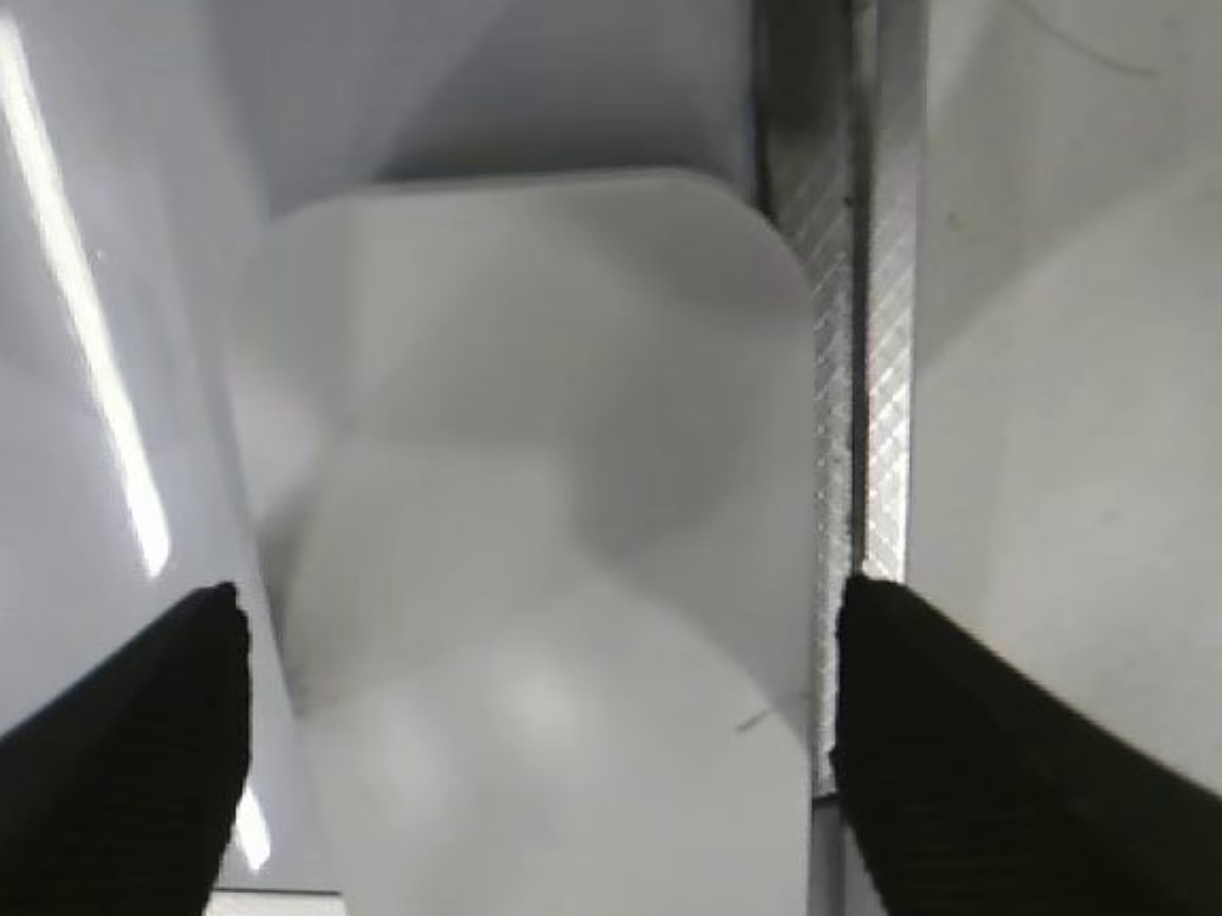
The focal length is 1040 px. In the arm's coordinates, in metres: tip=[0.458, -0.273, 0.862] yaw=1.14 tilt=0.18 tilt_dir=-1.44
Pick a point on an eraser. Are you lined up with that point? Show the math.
Eraser: at (542, 494)
Spot straight below the gripper: (536, 650)
Gap right in the picture ≈ 0.001 m
Gap up in the picture ≈ 0.020 m
Picture right, in the arm's axes = (cos(yaw), sin(yaw)) = (cos(1.14), sin(1.14)) = (0.418, 0.909)
Picture up, in the arm's axes = (-sin(yaw), cos(yaw)) = (-0.909, 0.418)
Move = gap right * picture right + gap up * picture up = 0.001 * (0.418, 0.909) + 0.020 * (-0.909, 0.418) = (-0.018, 0.009) m
Target = tip + move = (0.458, -0.273) + (-0.018, 0.009) = (0.440, -0.264) m
Distance to move = sqrt((-0.018)^2 + 0.009^2) = 0.02012 m
Lined up (within 0.02 m)? 0.02012 >= 0.02, so no
